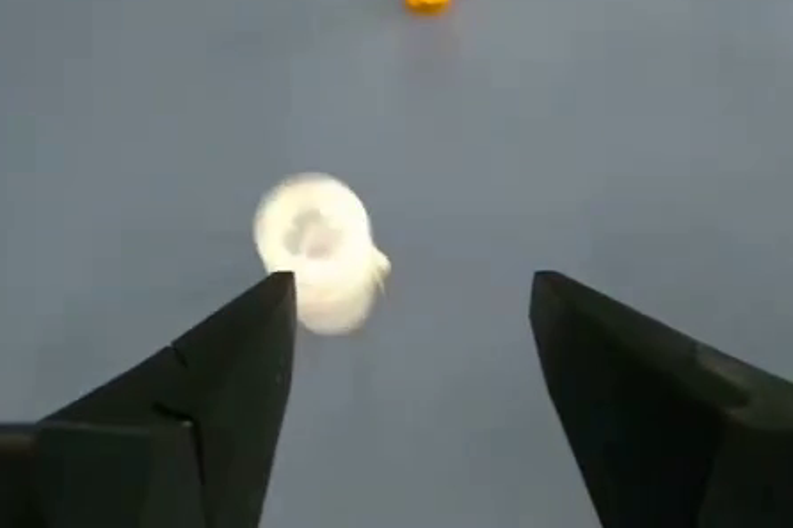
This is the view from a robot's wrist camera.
Estimate how far the white cap @ (312, 219) sits to the left or right of the gripper tips.
[A] 0.028 meters to the left
[B] 0.028 meters to the right
[A] 0.028 meters to the left
Quick check: fingertips to the white cap @ (312, 219), along the approach axis, how far?
[A] 0.316 meters
[B] 0.172 meters
[C] 0.051 meters
[D] 0.094 meters
[C] 0.051 meters
